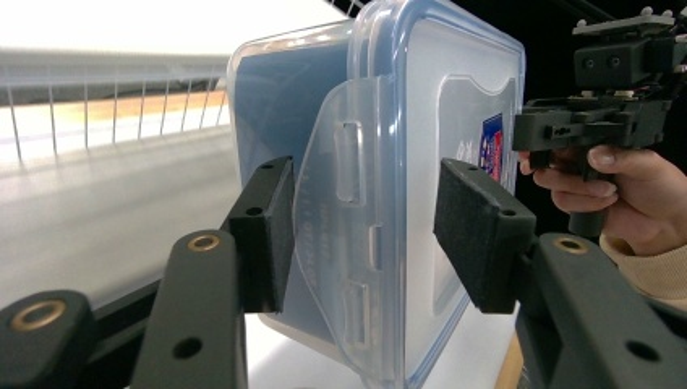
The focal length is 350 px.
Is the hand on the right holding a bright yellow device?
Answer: No, the device is black
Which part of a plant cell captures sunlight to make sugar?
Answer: The chloroplast
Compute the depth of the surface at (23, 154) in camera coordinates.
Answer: About 314 mm.
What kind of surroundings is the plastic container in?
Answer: It is beside a white surface with thin white wire bars, with a dark area behind it on the right.
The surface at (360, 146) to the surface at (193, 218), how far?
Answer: About 292 mm.
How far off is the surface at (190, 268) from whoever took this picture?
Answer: About 66 mm.
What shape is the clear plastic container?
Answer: A box with rounded corners
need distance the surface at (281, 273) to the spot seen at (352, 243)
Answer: About 32 mm.
